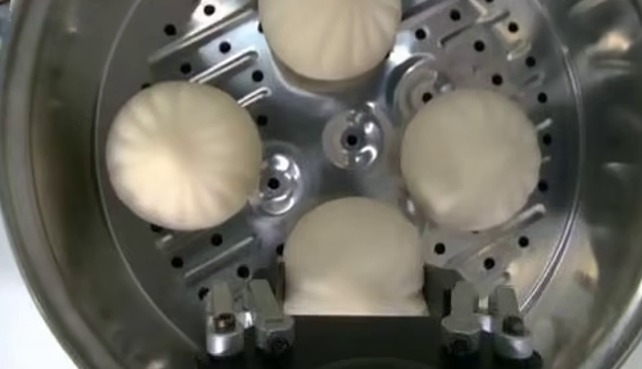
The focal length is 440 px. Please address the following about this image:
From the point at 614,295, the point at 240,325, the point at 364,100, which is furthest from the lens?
the point at 364,100

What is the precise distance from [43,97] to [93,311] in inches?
3.73

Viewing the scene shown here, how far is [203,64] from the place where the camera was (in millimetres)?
246

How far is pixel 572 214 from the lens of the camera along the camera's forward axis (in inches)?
9.90

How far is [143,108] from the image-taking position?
205 mm

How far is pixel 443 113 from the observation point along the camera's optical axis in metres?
0.223

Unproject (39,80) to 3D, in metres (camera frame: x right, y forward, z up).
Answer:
(-0.119, 0.185, 0.044)

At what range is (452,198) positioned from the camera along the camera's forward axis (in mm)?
220

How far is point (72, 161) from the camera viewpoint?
0.218m

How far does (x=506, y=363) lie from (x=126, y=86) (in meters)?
0.226

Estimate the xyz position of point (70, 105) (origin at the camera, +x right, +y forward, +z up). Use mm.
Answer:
(-122, 213, 39)

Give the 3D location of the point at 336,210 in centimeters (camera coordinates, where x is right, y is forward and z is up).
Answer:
(0.8, 23.0, -1.4)

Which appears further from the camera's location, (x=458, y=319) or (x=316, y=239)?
(x=316, y=239)

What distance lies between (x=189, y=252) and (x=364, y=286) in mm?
102

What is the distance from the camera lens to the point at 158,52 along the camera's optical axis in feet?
0.804

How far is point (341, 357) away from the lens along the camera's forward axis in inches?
5.62

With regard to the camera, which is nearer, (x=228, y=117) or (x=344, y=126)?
(x=228, y=117)

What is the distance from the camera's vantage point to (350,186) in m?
0.250

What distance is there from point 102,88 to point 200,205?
0.090m

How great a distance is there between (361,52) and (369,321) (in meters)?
0.132

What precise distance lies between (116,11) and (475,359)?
232 millimetres

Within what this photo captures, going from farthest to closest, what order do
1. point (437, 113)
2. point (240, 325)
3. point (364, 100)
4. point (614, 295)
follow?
1. point (364, 100)
2. point (437, 113)
3. point (614, 295)
4. point (240, 325)

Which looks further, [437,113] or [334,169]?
[334,169]
